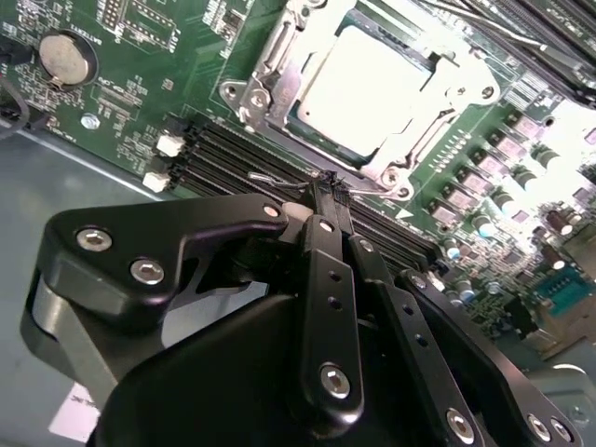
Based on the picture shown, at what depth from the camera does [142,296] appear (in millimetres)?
66

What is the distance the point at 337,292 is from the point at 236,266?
0.034m

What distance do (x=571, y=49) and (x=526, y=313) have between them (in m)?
0.134

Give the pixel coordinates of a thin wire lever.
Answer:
[263,177]

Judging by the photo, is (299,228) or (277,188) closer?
(299,228)

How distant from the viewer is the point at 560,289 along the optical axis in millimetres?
200

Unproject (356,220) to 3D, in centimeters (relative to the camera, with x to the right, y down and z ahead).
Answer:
(3.1, -0.1, 19.0)

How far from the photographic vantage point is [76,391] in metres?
0.106

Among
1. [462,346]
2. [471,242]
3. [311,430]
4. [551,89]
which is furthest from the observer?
[471,242]

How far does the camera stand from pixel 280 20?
0.461 ft

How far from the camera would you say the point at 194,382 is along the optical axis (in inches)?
2.36

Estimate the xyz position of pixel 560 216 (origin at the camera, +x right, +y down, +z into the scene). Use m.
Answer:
(0.129, -0.002, 0.179)

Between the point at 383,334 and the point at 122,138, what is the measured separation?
0.152 m

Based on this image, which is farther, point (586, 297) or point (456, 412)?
point (586, 297)

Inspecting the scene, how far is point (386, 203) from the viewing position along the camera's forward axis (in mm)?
186

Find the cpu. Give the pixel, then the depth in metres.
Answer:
[372, 78], 0.147 metres

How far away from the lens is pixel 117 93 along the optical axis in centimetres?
16.5

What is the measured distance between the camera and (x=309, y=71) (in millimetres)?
148
